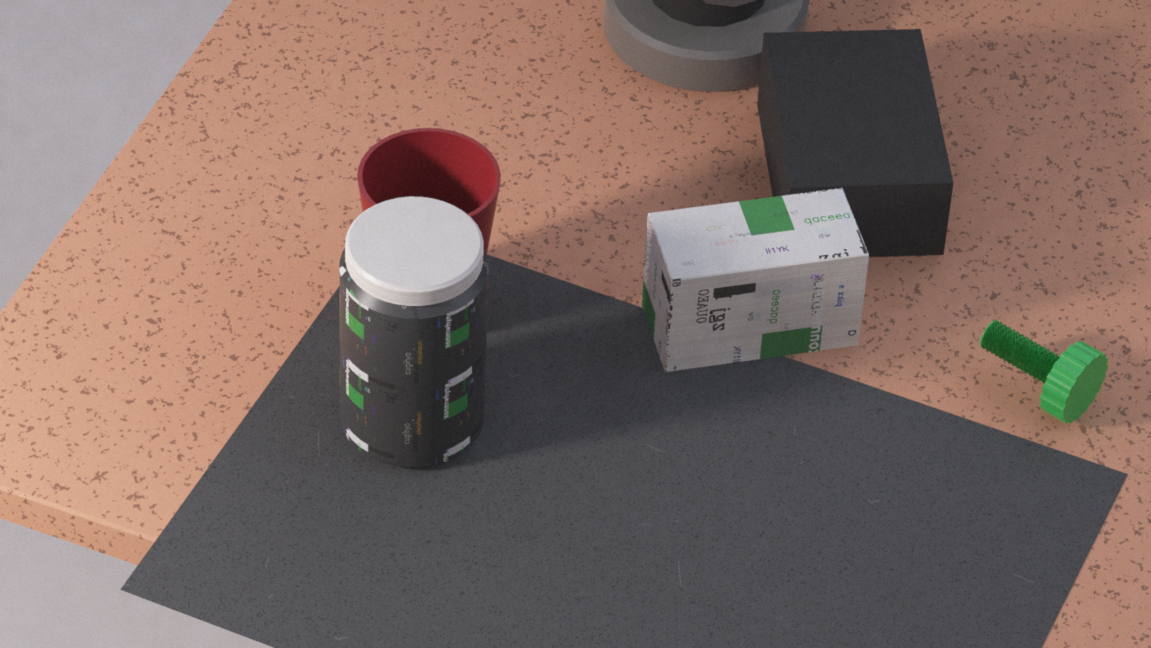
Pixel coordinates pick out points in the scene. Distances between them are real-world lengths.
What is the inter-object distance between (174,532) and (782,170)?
1.504ft

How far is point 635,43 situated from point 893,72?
0.178m

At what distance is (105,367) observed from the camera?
99.43 inches

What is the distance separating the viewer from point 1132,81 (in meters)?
2.749

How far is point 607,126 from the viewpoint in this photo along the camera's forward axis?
2.698m

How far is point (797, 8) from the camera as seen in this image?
2735 mm

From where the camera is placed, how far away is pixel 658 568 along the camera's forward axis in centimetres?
242.5

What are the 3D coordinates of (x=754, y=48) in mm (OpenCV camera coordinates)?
(116, -180, 2707)

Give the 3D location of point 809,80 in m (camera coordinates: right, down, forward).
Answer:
(0.149, -0.155, 2.641)

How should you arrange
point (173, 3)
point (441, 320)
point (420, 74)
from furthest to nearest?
point (173, 3), point (420, 74), point (441, 320)

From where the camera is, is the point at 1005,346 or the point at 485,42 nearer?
the point at 1005,346

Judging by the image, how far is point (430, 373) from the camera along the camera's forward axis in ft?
7.919

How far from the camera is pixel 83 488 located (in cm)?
245.4

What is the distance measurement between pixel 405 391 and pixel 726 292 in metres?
0.214

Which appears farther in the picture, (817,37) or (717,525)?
(817,37)

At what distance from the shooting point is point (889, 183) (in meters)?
2.576

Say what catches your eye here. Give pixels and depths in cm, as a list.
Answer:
- box [754,279]: 249.9 cm

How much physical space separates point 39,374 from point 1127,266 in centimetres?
68.5
